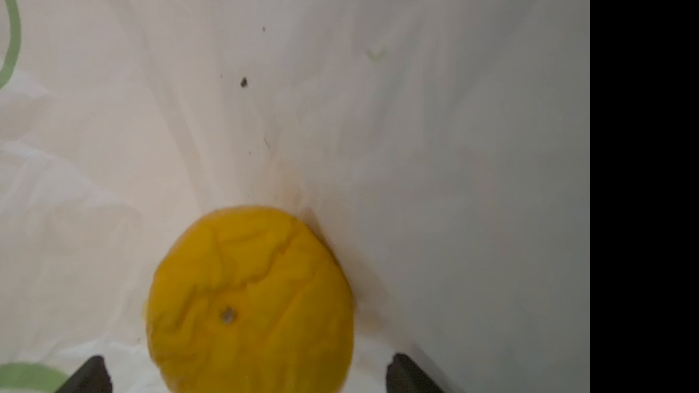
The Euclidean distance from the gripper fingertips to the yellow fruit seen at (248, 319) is 0.7 inches.
